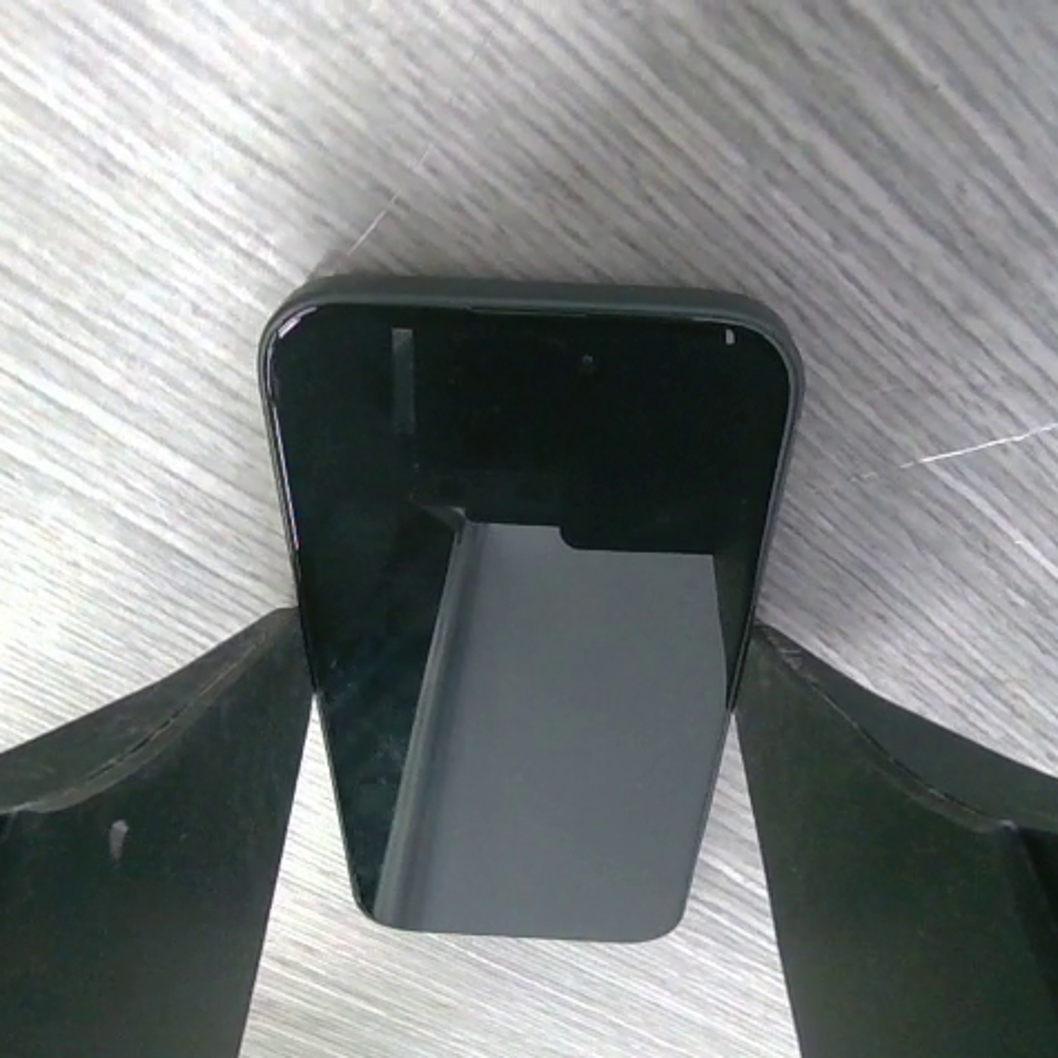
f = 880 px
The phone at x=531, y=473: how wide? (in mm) Around 73 millimetres across.
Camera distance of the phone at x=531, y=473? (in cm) 13 centimetres from the camera.
